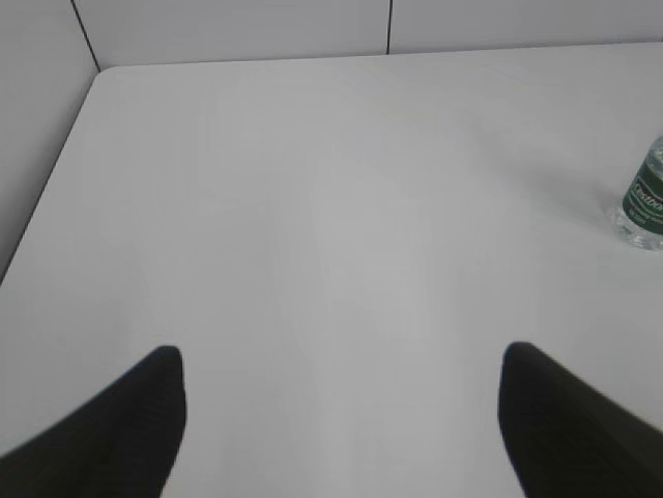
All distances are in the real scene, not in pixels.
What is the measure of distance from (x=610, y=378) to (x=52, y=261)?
1.627 feet

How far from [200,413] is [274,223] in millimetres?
202

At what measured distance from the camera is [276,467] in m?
0.357

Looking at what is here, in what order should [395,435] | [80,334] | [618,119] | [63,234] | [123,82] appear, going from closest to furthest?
[395,435], [80,334], [63,234], [618,119], [123,82]

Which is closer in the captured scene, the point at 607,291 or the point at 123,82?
the point at 607,291

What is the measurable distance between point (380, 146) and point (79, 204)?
0.337 metres

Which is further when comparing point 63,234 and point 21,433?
point 63,234

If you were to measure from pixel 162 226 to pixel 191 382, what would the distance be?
18.3 cm

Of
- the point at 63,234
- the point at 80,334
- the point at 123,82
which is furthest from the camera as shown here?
the point at 123,82

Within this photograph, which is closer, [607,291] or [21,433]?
[21,433]

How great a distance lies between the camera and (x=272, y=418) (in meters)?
0.381

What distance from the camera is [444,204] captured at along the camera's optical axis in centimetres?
52.9

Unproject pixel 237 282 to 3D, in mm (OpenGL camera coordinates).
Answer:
(-86, -46, -468)

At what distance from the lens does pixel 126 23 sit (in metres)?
0.692

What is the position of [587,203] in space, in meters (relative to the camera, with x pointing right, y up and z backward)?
(0.259, 0.028, -0.520)

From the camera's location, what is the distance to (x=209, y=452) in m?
0.364

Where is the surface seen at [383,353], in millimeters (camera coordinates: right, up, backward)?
(42, -98, -415)

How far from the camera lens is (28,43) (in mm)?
550

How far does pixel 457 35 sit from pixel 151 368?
718mm

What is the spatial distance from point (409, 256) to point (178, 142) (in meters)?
0.319

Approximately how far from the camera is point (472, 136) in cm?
60.4

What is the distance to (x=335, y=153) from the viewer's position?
0.594 m

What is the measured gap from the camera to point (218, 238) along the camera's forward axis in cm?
50.6
